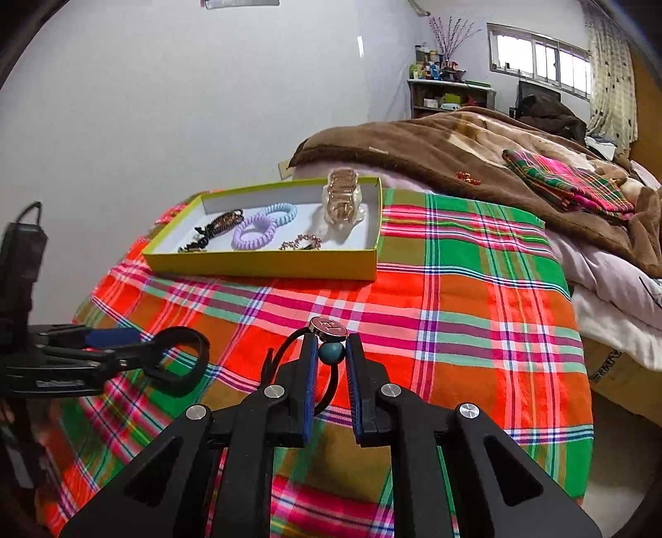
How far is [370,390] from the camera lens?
0.255 ft

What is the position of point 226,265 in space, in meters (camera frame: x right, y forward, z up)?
(-0.098, 0.230, 0.012)

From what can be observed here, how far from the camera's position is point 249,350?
176 mm

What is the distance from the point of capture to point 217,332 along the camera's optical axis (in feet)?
0.633

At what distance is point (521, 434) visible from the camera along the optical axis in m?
0.097

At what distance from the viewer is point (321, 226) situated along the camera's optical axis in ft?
0.922

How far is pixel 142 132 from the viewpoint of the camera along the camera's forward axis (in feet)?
2.005

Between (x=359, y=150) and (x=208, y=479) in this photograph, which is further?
(x=359, y=150)

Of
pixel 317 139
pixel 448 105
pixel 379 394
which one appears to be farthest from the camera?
pixel 448 105

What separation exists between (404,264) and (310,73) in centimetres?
132.4

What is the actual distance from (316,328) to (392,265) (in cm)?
12.5

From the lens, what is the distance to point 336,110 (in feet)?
4.120

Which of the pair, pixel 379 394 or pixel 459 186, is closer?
pixel 379 394

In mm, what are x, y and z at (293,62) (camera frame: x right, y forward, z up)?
(-175, 908, 1054)

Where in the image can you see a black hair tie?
[328,325]

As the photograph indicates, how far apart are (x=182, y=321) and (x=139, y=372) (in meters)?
0.066

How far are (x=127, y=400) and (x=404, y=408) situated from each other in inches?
8.71

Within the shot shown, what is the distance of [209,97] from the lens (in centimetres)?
73.6
